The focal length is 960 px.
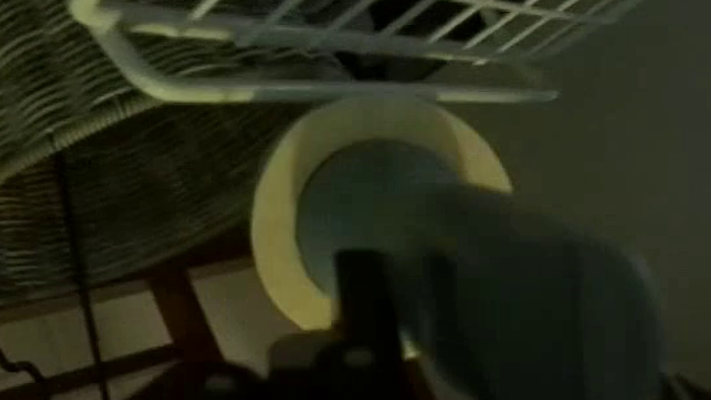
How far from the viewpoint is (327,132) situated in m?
0.225

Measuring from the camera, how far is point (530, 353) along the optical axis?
137 mm

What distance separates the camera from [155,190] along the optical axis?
2.469 ft

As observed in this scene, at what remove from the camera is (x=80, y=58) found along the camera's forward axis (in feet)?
1.564

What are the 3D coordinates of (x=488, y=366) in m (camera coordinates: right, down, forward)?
(0.018, 0.024, 0.139)

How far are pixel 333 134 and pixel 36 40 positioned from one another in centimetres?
31.1

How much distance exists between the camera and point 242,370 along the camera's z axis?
0.119 meters

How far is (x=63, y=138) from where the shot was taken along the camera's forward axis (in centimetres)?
46.1

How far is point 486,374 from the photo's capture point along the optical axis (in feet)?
0.457

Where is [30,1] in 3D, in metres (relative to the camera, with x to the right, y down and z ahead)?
(-0.171, -0.104, 0.494)

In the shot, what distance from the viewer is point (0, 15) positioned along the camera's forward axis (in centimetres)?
49.5

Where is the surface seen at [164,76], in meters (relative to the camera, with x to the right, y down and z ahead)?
(-0.043, -0.027, 0.212)

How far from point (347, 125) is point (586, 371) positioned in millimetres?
113

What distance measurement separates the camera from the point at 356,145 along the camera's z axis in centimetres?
22.5
